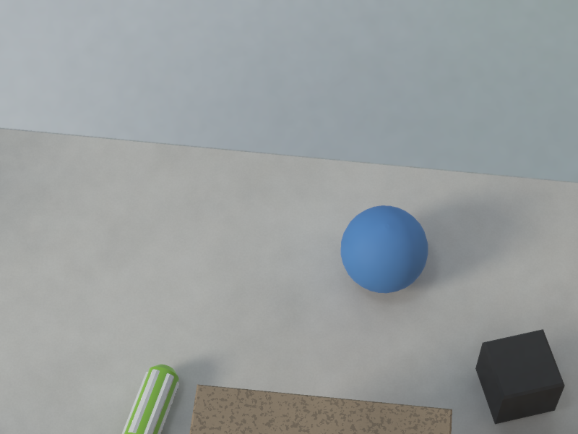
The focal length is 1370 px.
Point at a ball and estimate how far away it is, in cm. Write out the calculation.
Pixel: (384, 249)
Opposite edges: (341, 249), (428, 249)
Apparent size = 428 - 341 = 87 px
True size ~ 4.2 cm
Distance = focal length * true size / apparent size = 1370 * 4.2 / 87 = 66.1 cm
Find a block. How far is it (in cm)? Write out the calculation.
Pixel: (519, 376)
Opposite edges: (510, 336), (529, 416)
Apparent size = sqrt((529 - 510)**2 + (416 - 336)**2) = 82 px
True size ~ 4.0 cm
Distance = focal length * true size / apparent size = 1370 * 4.0 / 82 = 66.8 cm
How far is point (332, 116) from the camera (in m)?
1.605
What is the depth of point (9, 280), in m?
0.687
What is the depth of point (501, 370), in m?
0.629
